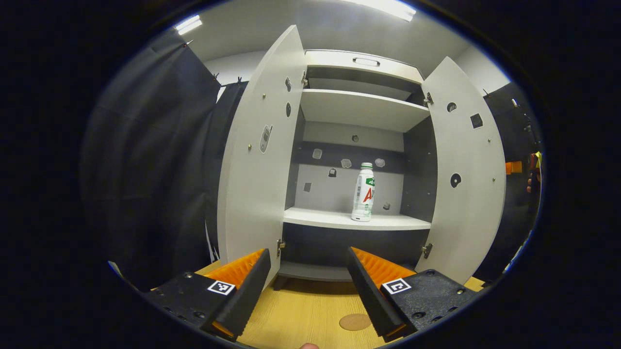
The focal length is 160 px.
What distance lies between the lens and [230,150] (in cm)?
15.1

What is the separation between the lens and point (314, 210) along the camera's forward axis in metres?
0.609

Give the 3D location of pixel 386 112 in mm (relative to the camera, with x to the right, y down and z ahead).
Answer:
(295, -279, 500)

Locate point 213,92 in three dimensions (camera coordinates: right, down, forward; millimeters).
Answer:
(-715, -697, 812)

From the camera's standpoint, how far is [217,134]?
2.865 feet

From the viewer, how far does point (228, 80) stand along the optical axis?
3.140 ft

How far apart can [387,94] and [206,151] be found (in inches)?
43.47

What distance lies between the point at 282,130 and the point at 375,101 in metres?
0.361

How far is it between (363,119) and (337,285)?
0.784 metres

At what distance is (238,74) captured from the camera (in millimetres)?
970

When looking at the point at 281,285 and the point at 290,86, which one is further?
the point at 281,285

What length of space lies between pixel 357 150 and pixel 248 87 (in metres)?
0.596

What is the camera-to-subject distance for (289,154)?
398 millimetres

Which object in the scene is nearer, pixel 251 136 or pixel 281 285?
pixel 251 136

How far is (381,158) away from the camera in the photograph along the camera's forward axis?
66.9 cm

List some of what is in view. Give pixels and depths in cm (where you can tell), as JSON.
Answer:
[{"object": "cabinet", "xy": [356, 221]}, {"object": "white green-labelled bottle", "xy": [363, 192], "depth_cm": 44.8}]

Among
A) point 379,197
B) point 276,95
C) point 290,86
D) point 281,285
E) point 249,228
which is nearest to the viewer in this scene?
point 249,228

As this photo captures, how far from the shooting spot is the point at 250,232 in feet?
0.673
